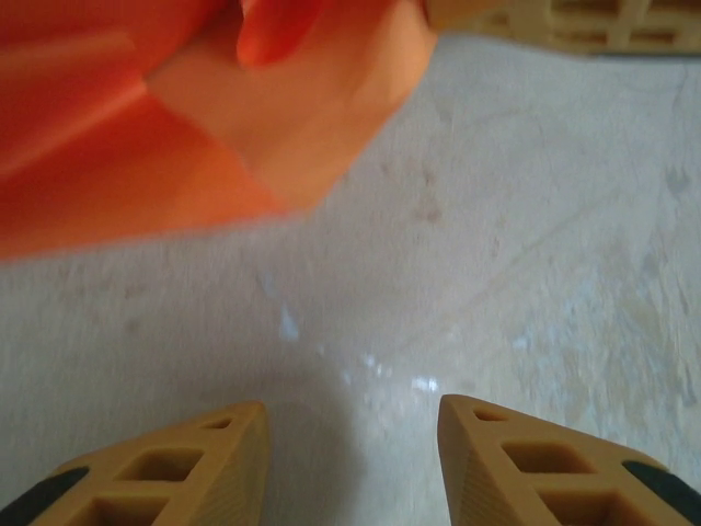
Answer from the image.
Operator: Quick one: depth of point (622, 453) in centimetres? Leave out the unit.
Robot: 6.5
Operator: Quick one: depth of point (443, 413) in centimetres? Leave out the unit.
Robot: 9.0
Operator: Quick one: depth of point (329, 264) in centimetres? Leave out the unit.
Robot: 11.4
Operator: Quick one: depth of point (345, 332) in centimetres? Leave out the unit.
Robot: 11.3
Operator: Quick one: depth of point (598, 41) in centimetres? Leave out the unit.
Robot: 7.4
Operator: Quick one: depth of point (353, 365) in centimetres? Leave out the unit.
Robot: 11.2
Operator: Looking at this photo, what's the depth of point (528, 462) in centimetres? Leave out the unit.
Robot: 7.2
